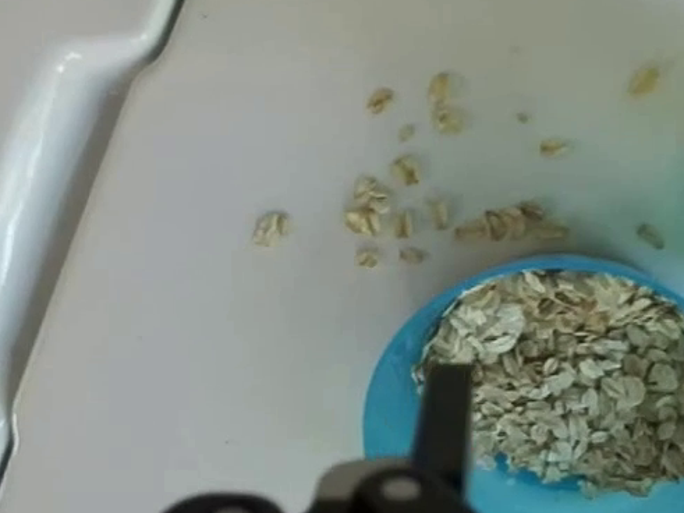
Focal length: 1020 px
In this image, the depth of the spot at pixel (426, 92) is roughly 13 inches.
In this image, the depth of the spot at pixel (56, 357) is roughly 15 inches.
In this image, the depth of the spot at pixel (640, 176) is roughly 12 inches.
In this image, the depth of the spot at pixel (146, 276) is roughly 14 inches.
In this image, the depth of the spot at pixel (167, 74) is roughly 13 inches.
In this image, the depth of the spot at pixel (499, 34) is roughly 12 inches.
